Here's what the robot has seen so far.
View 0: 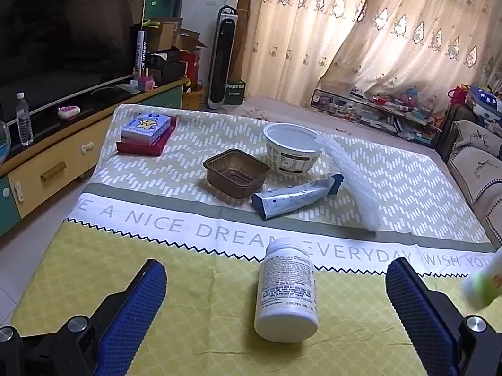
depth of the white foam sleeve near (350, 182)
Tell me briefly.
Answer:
The depth is 336 millimetres.
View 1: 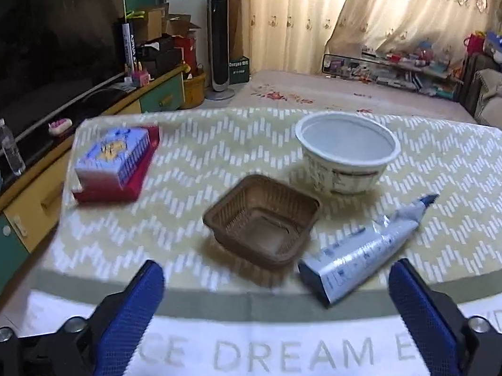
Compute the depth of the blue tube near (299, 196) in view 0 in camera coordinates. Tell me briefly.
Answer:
350 millimetres from the camera.
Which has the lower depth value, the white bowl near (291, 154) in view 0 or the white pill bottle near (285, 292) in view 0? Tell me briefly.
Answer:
The nearer one is the white pill bottle.
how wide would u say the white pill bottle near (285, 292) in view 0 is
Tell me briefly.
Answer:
45 millimetres, roughly.
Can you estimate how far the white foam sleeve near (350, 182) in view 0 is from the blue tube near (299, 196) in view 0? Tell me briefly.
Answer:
Roughly 64 millimetres.
